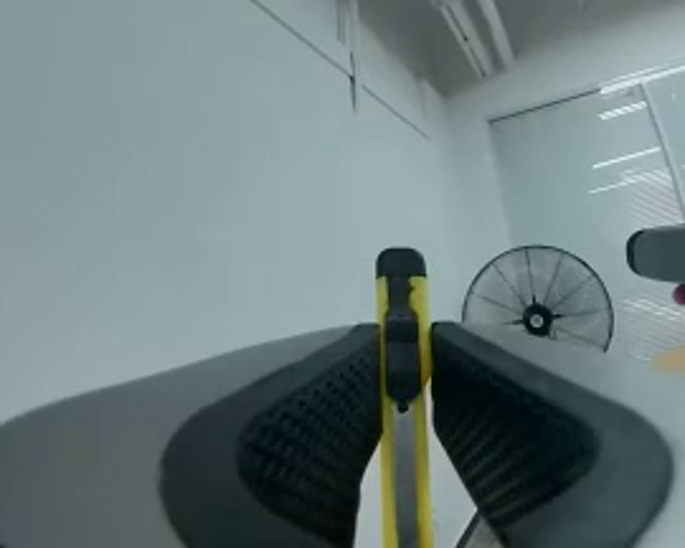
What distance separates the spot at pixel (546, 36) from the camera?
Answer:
The camera is 193.1cm from the spot at pixel (546, 36).
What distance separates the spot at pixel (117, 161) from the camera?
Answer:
The camera is 64.4cm from the spot at pixel (117, 161).
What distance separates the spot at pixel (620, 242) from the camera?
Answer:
The camera is 183.2cm from the spot at pixel (620, 242).
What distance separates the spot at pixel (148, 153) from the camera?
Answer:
The camera is 69.6cm from the spot at pixel (148, 153).
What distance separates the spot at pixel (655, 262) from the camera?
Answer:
The camera is 15.9cm from the spot at pixel (655, 262).
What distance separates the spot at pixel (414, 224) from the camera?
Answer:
The camera is 168.5cm from the spot at pixel (414, 224).
